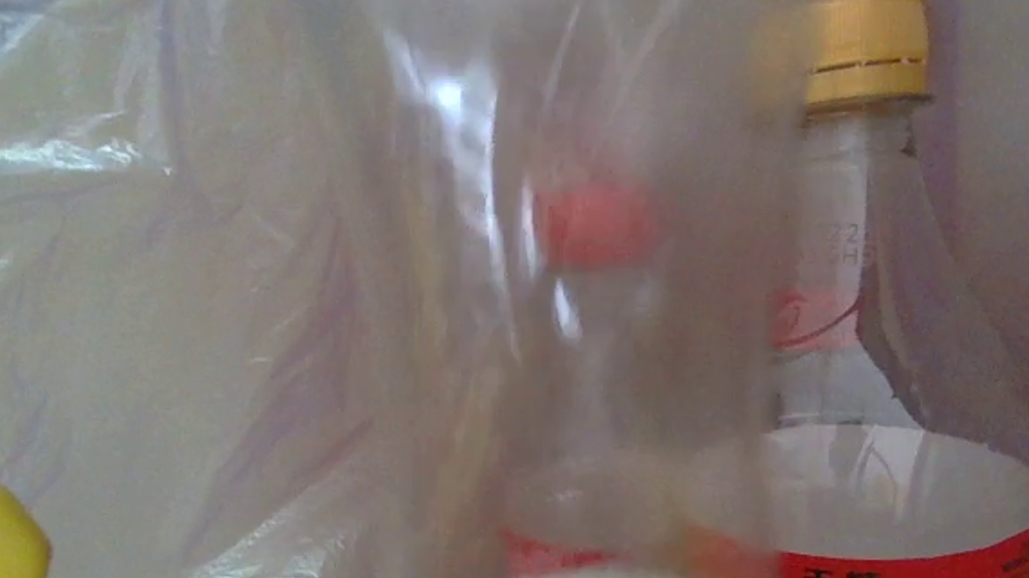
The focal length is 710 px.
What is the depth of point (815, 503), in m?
0.126
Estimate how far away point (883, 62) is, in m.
0.121
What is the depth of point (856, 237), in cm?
12.9
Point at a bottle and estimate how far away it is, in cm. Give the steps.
Pixel: (905, 447)
Edge pixels: (778, 403), (1015, 386)
Size in the image = √((1015 - 778)² + (403 - 386)²) = 238 px
Real size ≈ 4.1 cm
Depth = focal length × real size / size in the image = 710 × 4.1 / 238 = 12.2 cm
